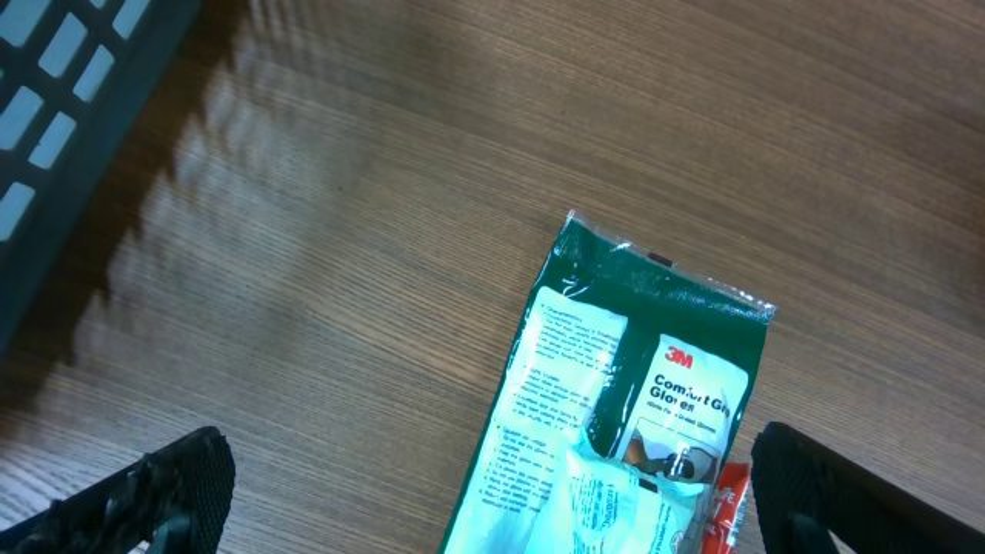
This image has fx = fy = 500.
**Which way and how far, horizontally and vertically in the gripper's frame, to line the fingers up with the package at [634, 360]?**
right 7.6cm, down 8.6cm

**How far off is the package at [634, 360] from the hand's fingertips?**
19.0cm

